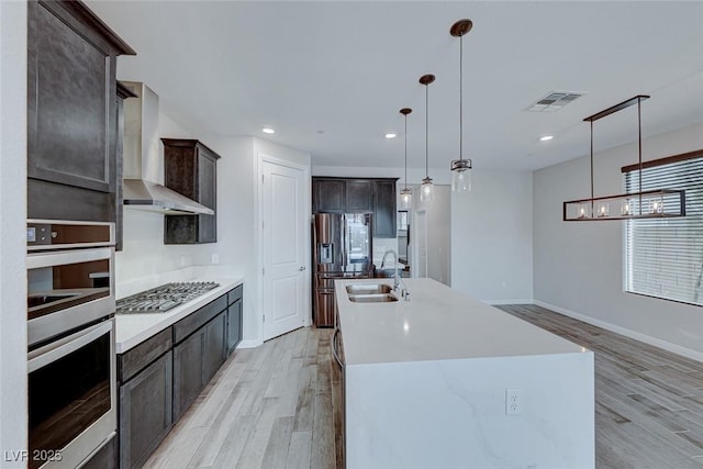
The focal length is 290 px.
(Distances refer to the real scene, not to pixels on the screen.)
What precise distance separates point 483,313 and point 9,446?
7.08 feet

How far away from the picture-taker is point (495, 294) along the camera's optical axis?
5.88 m

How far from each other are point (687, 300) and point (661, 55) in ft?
10.2

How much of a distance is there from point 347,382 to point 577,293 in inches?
208

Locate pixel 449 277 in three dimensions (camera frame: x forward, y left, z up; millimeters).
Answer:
(5910, -1994, -869)

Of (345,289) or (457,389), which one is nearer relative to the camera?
(457,389)

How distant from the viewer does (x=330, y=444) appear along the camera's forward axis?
201 centimetres

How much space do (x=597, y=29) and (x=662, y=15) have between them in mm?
306

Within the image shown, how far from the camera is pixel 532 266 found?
5945 millimetres

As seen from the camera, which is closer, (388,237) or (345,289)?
(345,289)

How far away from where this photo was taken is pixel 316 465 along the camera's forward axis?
1831 mm

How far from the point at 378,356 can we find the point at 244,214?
2.93 metres

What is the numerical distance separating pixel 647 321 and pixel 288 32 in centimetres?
531

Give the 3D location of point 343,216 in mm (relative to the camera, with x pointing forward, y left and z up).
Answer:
(4578, 129, 276)

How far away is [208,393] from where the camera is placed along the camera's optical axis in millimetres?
2650

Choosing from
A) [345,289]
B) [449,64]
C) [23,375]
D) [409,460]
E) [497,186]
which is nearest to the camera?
[23,375]

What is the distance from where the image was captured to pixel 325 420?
2275 mm

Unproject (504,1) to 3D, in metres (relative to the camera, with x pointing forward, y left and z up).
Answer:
(1.52, -0.80, 1.22)

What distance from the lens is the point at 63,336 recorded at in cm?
116

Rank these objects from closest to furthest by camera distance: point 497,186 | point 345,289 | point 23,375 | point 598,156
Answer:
point 23,375, point 345,289, point 598,156, point 497,186

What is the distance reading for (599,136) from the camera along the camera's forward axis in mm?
3762

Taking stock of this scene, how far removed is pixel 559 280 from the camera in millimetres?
5277
